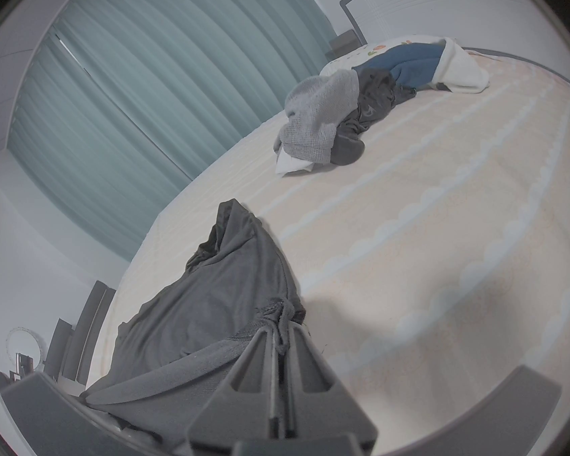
z offset the point at x=245, y=186 from the point at x=246, y=269: 8.2 inches
depth at the point at x=225, y=146: 52.0 inches
the point at x=137, y=236 depth from viewpoint: 65.1 inches
the point at x=387, y=321 camera depth: 4.0 inches
depth difference (the point at x=313, y=114 farther than the point at x=270, y=295): 2.3 inches
Euclidean distance the point at x=245, y=186 to the point at x=137, y=236: 82.0 inches
the point at x=270, y=295 → the point at x=225, y=146 length: 57.4 inches
